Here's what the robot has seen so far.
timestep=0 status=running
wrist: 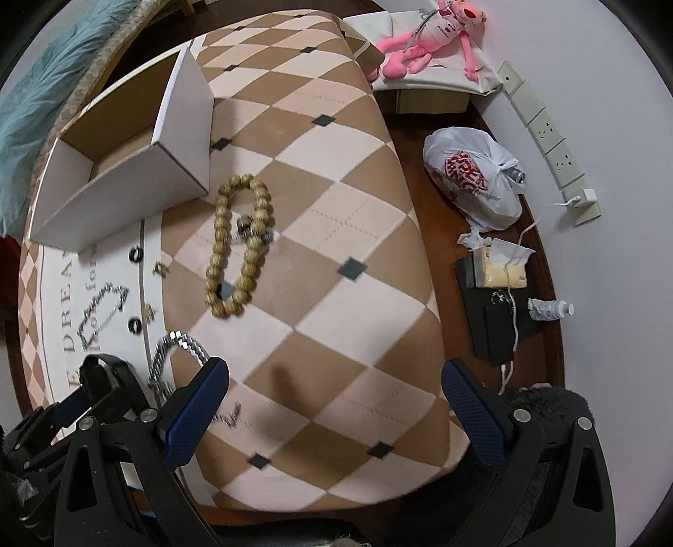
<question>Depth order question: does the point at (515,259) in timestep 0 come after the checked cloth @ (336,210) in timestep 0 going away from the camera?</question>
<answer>yes</answer>
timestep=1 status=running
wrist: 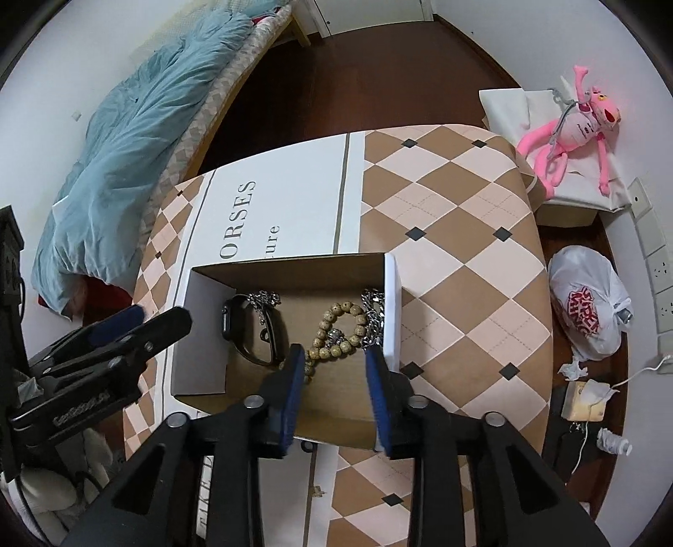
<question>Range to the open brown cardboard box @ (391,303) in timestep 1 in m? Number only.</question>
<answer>0.144</answer>
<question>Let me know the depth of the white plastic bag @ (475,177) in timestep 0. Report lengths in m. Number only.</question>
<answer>0.441</answer>
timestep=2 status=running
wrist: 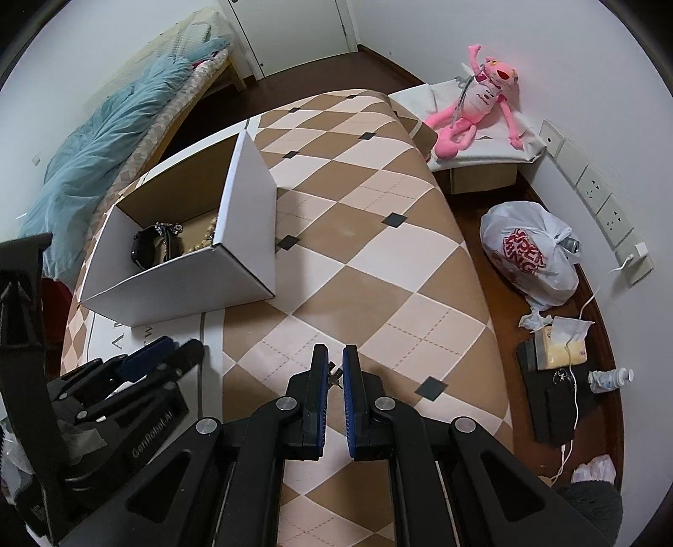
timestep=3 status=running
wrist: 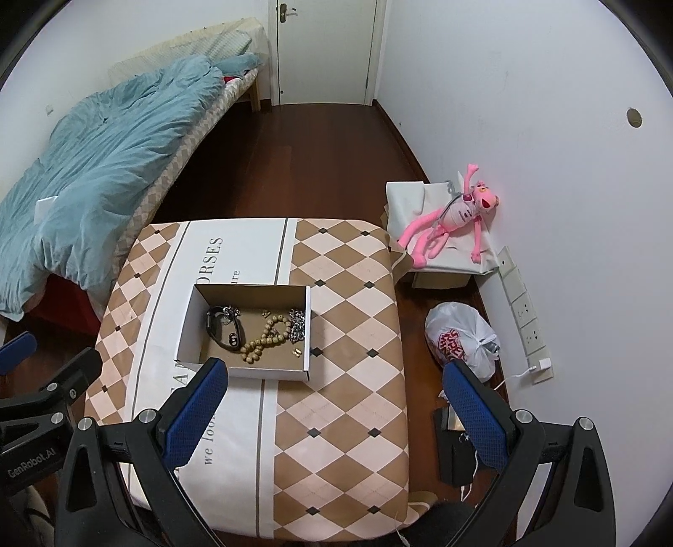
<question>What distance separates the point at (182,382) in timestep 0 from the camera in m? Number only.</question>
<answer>0.151</answer>
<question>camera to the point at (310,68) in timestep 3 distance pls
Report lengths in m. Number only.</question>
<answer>1.623</answer>
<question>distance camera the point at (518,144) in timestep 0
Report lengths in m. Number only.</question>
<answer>0.471</answer>
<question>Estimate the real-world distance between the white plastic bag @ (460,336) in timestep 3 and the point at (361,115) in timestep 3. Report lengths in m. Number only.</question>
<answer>1.987</answer>
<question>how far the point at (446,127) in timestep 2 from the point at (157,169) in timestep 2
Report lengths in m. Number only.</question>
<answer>0.693</answer>
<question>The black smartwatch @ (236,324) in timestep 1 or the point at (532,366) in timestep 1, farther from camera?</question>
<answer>black smartwatch @ (236,324) in timestep 1</answer>
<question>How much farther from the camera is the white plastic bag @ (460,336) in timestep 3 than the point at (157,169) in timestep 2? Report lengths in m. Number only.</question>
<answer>0.331</answer>
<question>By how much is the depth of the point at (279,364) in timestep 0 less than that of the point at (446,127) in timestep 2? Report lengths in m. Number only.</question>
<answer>0.411</answer>
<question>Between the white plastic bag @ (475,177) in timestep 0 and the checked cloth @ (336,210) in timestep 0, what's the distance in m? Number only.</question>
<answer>0.436</answer>
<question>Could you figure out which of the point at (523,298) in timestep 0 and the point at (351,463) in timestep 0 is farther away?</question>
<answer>point at (523,298) in timestep 0</answer>
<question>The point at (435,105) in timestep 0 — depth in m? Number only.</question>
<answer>0.538</answer>
